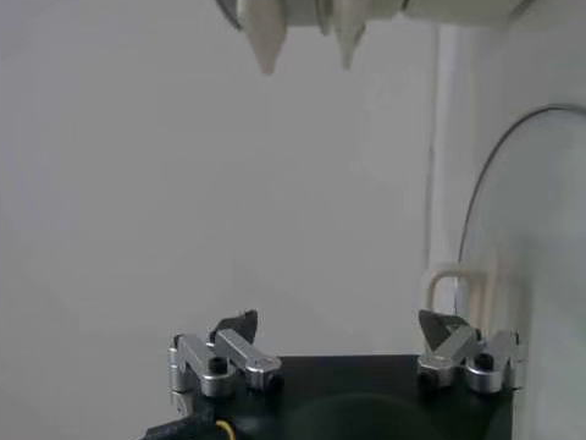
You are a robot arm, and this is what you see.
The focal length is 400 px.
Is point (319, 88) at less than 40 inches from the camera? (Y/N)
Y
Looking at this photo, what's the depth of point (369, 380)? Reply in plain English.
It's 6.1 inches away.
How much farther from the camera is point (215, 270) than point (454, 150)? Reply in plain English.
Something like 6.1 inches.
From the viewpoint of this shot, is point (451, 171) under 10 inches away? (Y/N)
N
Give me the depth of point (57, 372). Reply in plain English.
25.1 inches or so.
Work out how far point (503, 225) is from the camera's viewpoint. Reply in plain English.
Point (503, 225) sits about 11.6 inches away.
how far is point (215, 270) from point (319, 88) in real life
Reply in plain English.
Looks like 12.1 inches.
